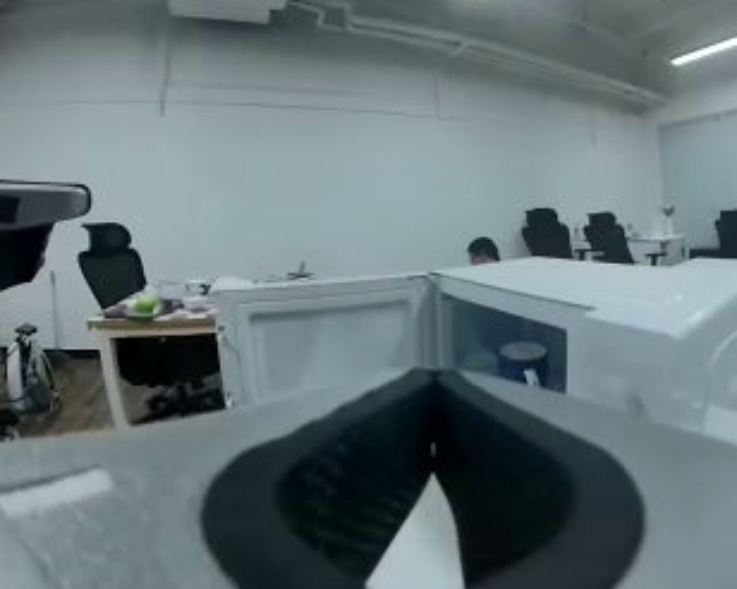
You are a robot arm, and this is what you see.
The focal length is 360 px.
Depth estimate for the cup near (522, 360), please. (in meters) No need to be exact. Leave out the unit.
0.5
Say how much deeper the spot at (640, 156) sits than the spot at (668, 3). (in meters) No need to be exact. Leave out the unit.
1.8
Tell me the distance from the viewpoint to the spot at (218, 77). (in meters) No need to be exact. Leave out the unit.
2.9
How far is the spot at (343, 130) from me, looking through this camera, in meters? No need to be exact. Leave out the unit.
3.3
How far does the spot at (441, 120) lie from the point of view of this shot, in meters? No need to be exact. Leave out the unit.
3.5
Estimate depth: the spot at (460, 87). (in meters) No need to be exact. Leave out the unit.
3.5
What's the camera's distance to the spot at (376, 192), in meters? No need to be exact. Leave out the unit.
3.5
